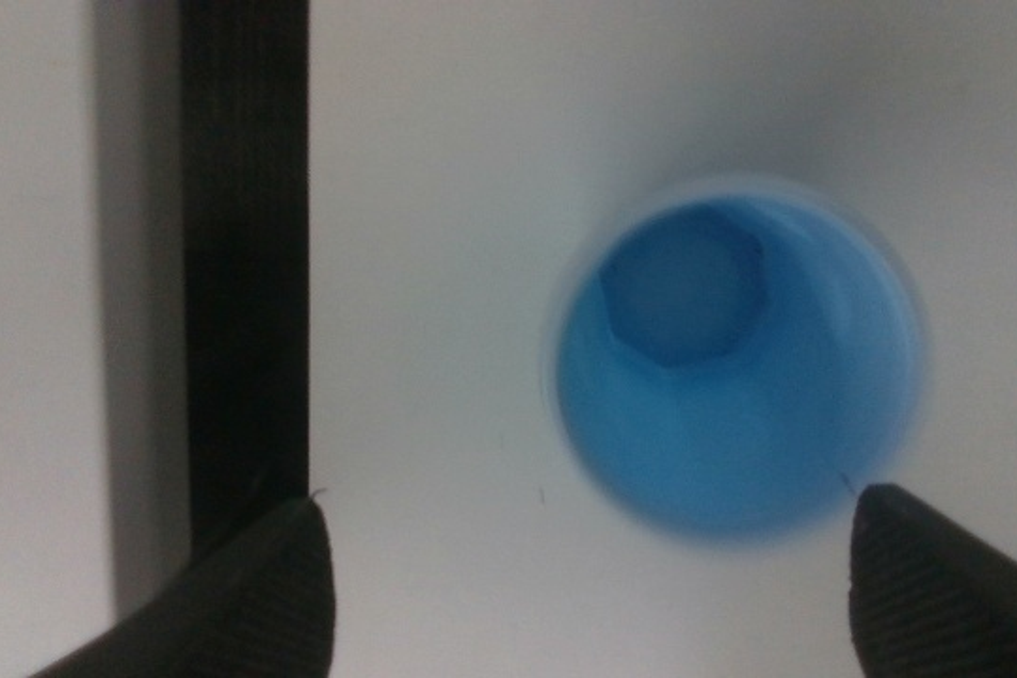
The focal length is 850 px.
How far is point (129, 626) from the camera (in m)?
0.08
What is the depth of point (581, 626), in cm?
25.5
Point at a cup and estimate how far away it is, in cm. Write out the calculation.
Pixel: (741, 358)
Opposite edges: (614, 243), (848, 477)
Apparent span = sqrt((848 - 614)^2 + (477 - 243)^2) = 331 px
Actual span ≈ 8.5 cm
Depth = focal length * actual span / apparent span = 850 * 8.5 / 331 = 21.8 cm
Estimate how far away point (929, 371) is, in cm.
23.7
